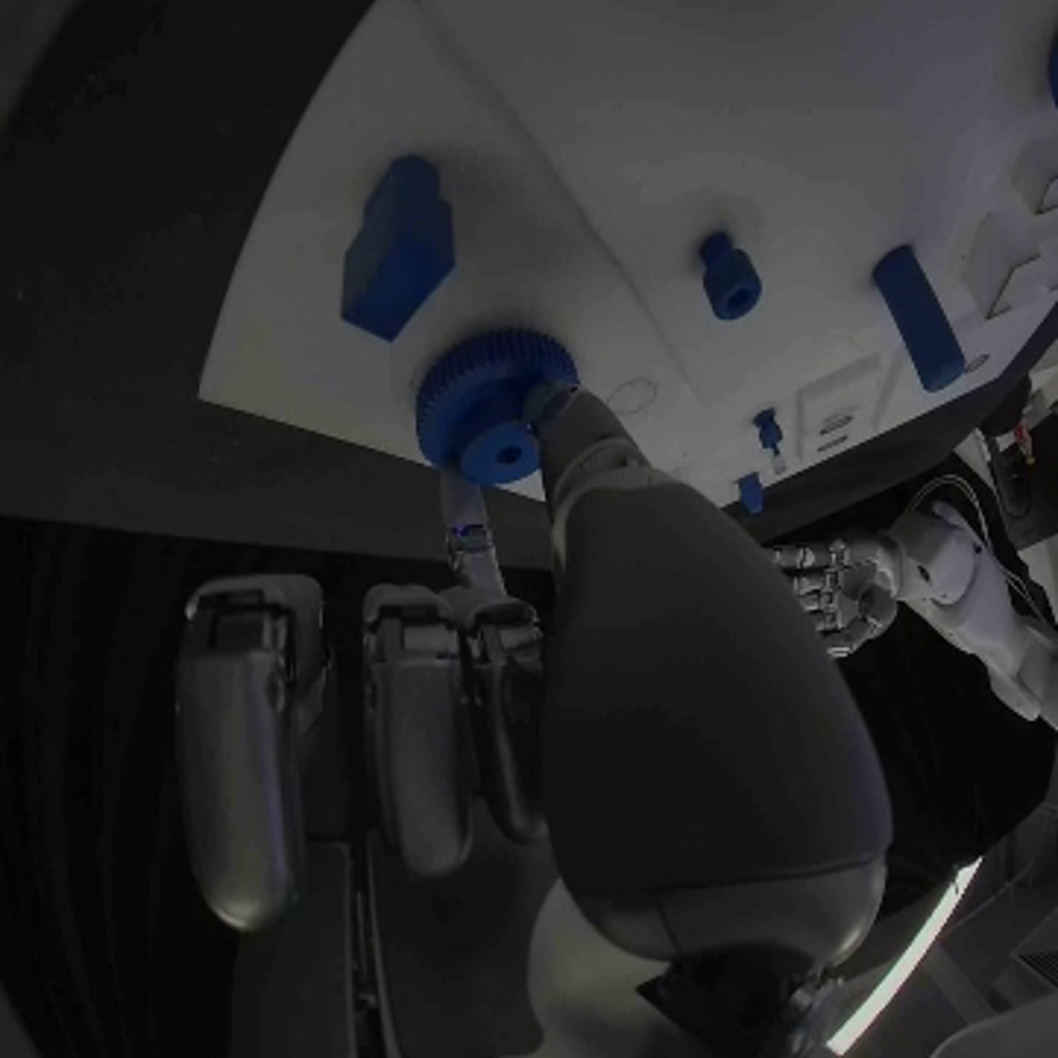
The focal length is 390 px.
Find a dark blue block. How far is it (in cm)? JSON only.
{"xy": [402, 247], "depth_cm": 5.7}
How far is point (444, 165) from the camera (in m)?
0.066
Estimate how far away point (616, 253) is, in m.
0.083
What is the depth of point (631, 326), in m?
0.129
